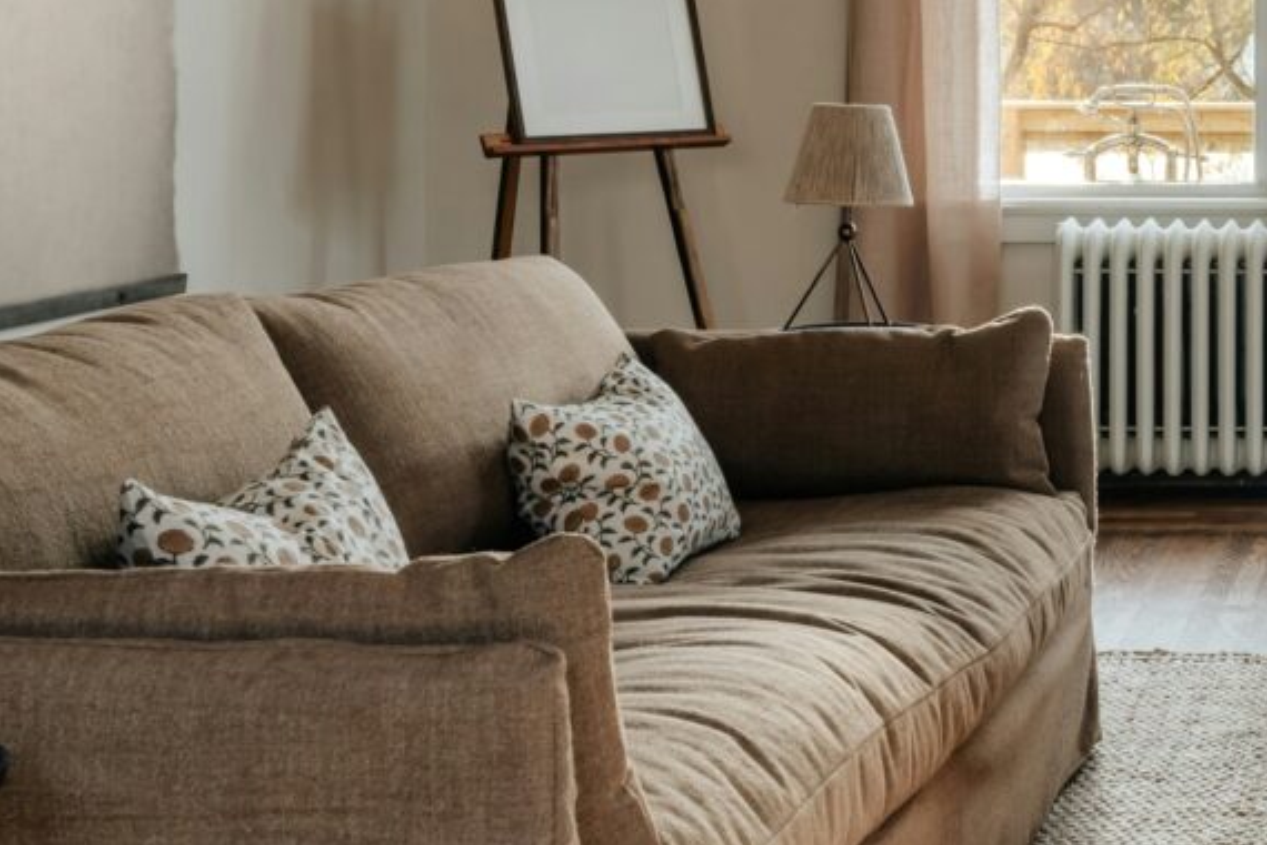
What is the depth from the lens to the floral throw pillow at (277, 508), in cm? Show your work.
Edges: (117, 528), (401, 532)
Physical size across the view ~ 31.5 cm
Size in pixels = sqrt((401 - 117)**2 + (532 - 528)**2) = 284 px
Focal length ~ 2580 px
Depth = focal length * physical size / size in pixels = 2580 * 31.5 / 284 = 286.2 cm
